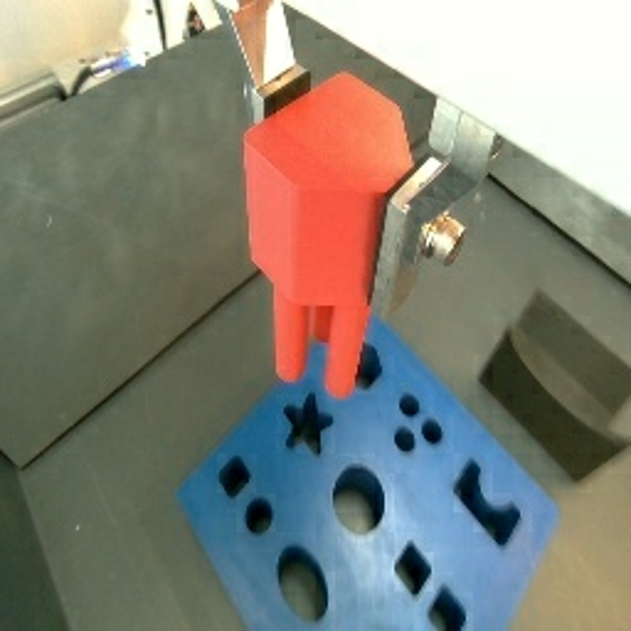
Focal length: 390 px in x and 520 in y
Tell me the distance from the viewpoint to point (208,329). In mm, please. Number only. 450
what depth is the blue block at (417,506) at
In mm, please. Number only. 314
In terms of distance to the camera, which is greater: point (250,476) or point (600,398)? point (600,398)
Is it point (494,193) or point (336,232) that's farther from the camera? point (494,193)
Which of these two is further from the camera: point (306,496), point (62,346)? point (62,346)
